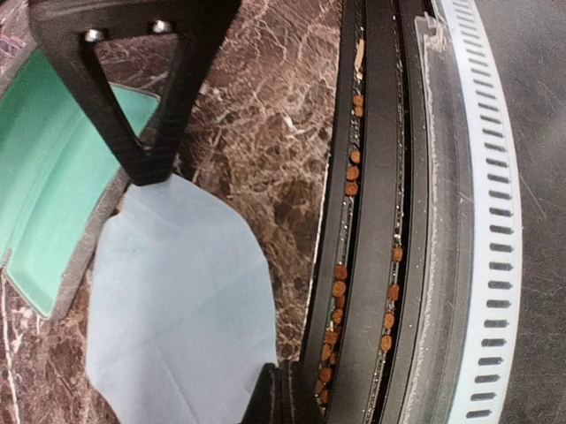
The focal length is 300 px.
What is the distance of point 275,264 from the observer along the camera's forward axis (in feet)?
0.514

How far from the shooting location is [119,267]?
15.8 centimetres

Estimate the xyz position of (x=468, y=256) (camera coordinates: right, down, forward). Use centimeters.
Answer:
(10.7, 2.4, 14.4)

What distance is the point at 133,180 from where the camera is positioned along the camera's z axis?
0.114m

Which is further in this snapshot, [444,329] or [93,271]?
[93,271]

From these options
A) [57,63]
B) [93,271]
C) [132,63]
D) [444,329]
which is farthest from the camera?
[132,63]

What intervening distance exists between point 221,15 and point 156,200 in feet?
0.366

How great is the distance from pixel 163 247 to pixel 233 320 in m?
0.055

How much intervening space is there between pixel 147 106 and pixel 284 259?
13.1 centimetres

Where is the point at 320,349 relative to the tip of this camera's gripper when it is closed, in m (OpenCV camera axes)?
(0.021, 0.016, 0.051)

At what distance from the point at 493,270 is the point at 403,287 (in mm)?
57

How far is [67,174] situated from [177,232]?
10.7 centimetres

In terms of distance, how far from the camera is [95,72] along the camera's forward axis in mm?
79

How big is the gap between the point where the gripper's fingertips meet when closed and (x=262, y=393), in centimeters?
2.3

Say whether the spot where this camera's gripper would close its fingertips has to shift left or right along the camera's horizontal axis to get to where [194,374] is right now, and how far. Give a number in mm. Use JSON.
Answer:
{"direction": "left", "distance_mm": 45}

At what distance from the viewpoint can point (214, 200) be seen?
0.521 feet

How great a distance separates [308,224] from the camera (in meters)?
0.161

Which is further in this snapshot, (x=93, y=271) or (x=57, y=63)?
(x=93, y=271)

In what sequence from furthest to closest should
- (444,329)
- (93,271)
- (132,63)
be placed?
1. (132,63)
2. (93,271)
3. (444,329)

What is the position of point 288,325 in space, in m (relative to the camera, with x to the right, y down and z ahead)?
(0.007, 0.057, 0.148)

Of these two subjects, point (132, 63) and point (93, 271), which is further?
point (132, 63)

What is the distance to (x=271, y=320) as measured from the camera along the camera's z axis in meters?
0.144

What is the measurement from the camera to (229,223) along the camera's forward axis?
0.156 meters

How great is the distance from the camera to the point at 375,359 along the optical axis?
0.455ft

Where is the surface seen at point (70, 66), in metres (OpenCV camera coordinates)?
(-0.062, -0.044, 0.070)

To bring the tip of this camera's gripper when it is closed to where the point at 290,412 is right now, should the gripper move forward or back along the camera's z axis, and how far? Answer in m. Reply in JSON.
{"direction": "back", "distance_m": 0.028}

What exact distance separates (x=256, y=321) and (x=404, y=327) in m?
0.077
